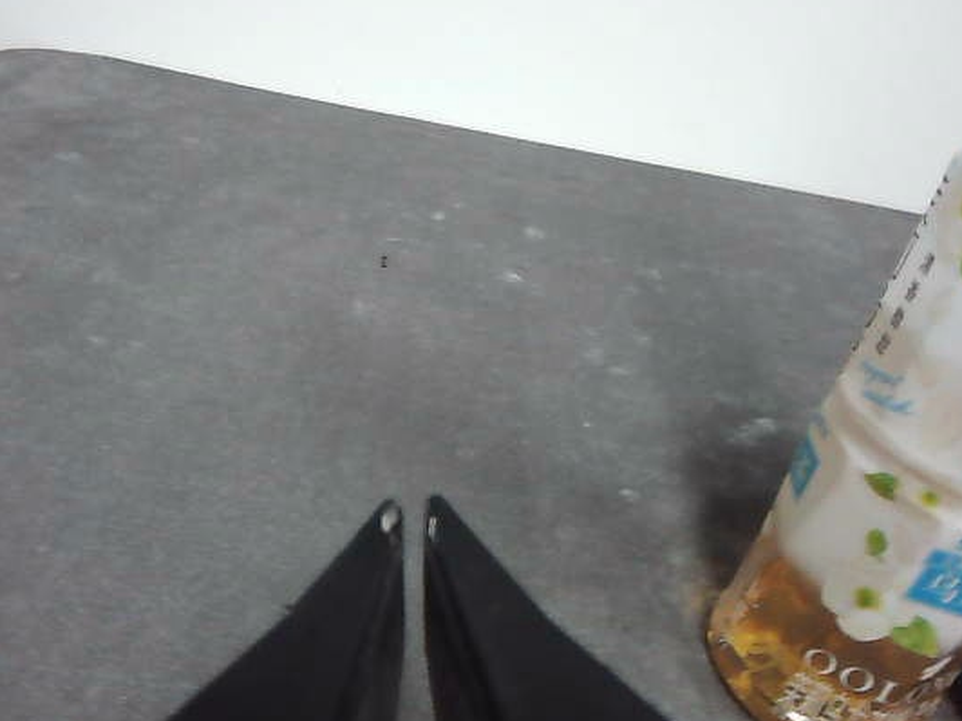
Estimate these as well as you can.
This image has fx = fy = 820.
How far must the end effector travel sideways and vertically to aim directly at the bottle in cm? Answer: right: 11.9, down: 8.7
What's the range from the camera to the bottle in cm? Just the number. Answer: 23.0
